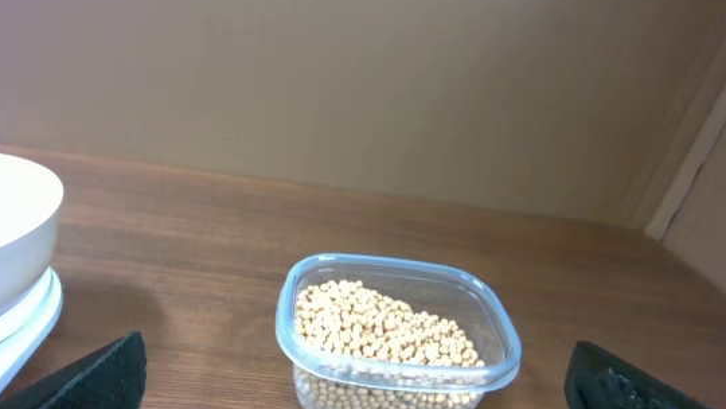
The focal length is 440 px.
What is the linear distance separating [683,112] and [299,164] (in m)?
0.56

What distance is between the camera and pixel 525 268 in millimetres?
526

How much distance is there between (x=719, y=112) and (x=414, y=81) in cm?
43.3

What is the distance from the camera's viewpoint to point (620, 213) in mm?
693

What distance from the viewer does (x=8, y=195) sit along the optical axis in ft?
1.06

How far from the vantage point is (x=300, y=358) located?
0.820 ft

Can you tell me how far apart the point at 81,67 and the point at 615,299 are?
0.70 m

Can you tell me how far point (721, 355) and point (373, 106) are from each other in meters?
0.47

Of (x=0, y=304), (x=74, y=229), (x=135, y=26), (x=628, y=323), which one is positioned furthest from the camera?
(x=135, y=26)

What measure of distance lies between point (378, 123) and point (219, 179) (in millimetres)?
231

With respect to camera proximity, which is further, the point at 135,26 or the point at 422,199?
the point at 422,199

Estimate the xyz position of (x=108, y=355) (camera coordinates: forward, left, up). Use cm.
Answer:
(8.1, 4.8, -2.8)

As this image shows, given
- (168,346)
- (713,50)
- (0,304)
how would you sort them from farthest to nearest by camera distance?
1. (713,50)
2. (168,346)
3. (0,304)

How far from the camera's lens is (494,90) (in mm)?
591

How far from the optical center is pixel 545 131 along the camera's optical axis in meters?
0.62

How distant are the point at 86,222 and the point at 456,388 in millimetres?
400

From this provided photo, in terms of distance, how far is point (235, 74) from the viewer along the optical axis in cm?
55.9

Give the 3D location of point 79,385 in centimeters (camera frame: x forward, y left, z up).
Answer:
(7.2, 4.8, -3.0)

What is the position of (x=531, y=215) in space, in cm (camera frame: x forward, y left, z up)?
(67.6, -26.1, -1.8)

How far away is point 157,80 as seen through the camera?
55.5cm

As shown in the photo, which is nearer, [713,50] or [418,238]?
[418,238]

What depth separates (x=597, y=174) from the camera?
2.160 feet
